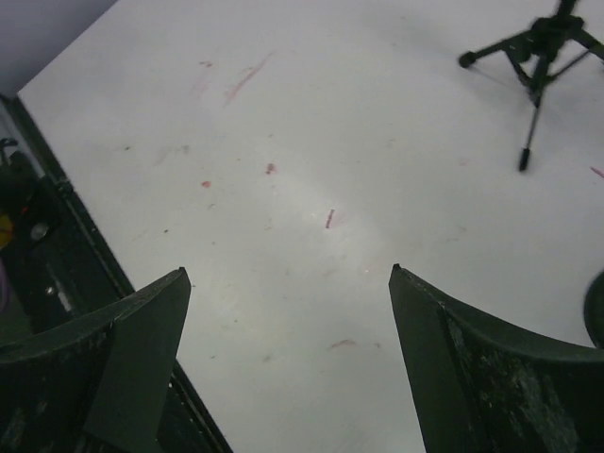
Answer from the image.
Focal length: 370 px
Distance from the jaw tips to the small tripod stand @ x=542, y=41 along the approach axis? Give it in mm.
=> The small tripod stand @ x=542, y=41 is 254 mm ahead.
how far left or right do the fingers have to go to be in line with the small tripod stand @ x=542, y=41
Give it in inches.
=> About 8.6 in right.
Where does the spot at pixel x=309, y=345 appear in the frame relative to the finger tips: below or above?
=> In the frame, the spot at pixel x=309, y=345 is below the finger tips.
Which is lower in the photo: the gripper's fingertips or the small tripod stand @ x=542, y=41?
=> The gripper's fingertips are lower in the photo.
